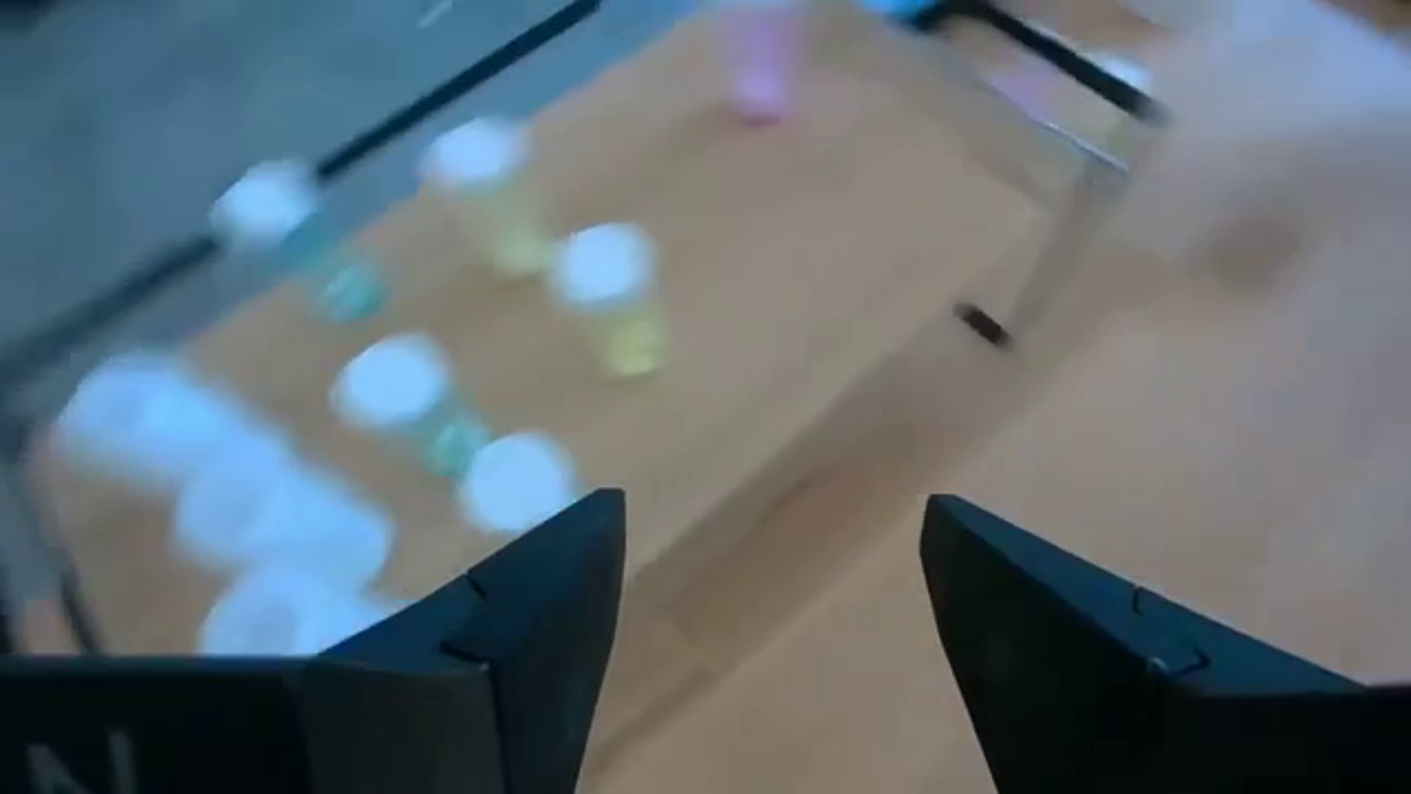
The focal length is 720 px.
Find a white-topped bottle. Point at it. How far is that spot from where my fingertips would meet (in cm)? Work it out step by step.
Where the fingertips would meet: at (778, 528), depth: about 11.0 cm
White-topped bottle: at (272, 221), depth: about 23.7 cm
Forward = object depth - fingertip depth = 23.7 - 11.0 = 12.7 cm
Right of the fingertips: about -15.7 cm
Down from the fingertips: about -8.0 cm
Total distance = sqrt(forward^2 + right^2 + down^2) = sqrt(12.7^2 + (-15.7)^2 + (-8.0)^2) = 21.7 cm
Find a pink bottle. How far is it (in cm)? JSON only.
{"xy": [772, 40], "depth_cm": 28.1}
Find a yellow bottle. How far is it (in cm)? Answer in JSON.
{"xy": [605, 265], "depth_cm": 21.4}
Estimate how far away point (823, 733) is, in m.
0.34
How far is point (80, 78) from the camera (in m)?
1.91
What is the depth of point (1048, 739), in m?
0.07
